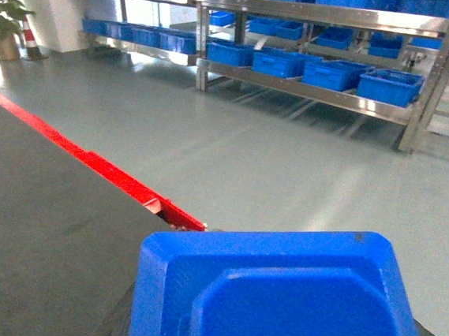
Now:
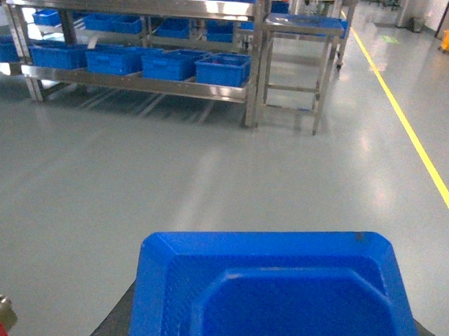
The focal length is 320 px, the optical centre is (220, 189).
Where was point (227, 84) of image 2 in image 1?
[391, 102]
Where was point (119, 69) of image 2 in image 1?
[280, 72]
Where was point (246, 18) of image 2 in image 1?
[436, 34]
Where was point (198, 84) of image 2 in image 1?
[357, 98]
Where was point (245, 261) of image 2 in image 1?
on the gripper
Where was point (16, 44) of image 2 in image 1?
[197, 40]
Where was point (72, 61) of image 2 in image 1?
[239, 59]
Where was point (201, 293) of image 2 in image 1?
on the gripper
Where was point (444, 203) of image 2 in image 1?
out of view
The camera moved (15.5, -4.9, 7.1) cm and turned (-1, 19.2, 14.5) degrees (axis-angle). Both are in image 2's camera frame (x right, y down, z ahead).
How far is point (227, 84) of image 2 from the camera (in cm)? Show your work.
Match in image 1: (391, 102)
Lens distortion: small
With the camera's turn undone = (391, 102) rotated by (1, -19.2, -14.5) degrees = (247, 81)
Shift in x = 247 - 227 = 20 px
Pixels from centre = 247 - 220 = 27 px
Depth = (focal length · move right - pixels from centre · move ahead) / shift = (320 · 15.5 - 27 · 7.1) / 20 = (4960 - 191.7) / 20 = 4768.3 / 20 = 238.4 cm
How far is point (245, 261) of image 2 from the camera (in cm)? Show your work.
Match in image 1: it moves with the camera, so can't triangulate
Depth ≈ 6.8 cm
